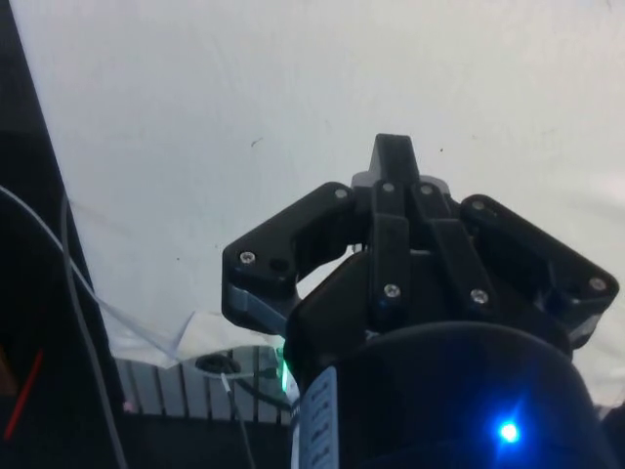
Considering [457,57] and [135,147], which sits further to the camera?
[135,147]

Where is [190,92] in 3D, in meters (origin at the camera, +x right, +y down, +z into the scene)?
(-0.121, -0.149, 0.584)

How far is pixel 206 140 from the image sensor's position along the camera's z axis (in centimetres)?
62.2

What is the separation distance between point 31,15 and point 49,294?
0.74m

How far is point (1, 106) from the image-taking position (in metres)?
1.24

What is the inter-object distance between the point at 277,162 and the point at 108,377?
52.1 cm

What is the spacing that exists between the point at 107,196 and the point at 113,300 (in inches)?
7.46

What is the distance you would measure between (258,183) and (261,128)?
7.2cm

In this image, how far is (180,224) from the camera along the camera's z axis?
710 mm

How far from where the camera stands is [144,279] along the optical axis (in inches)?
30.85

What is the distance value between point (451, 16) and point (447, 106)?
90 mm

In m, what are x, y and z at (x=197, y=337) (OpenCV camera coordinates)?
(-0.166, 0.132, 0.848)

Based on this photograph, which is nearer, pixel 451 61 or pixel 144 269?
pixel 451 61

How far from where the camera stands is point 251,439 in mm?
1029

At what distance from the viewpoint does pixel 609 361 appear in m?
0.85

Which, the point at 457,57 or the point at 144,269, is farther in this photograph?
the point at 144,269

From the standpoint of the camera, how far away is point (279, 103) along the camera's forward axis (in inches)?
23.13

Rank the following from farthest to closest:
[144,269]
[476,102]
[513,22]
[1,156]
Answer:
[1,156]
[144,269]
[476,102]
[513,22]

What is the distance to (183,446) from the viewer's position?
3.328 ft

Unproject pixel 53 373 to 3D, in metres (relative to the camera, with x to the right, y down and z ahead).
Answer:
(-0.477, 0.235, 1.094)

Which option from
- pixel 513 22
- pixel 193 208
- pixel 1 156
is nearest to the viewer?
pixel 513 22

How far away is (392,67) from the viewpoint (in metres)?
0.56

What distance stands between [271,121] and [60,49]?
0.678ft
